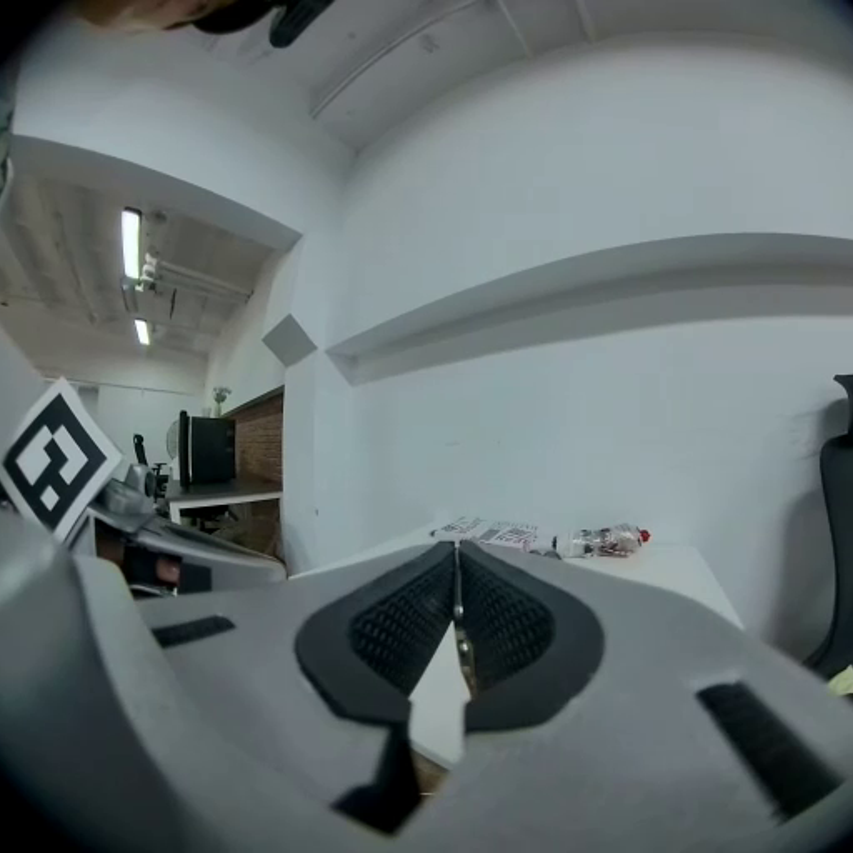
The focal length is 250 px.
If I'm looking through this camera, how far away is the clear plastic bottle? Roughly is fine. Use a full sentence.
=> Seen from the camera, the clear plastic bottle lies at a depth of 494 mm.
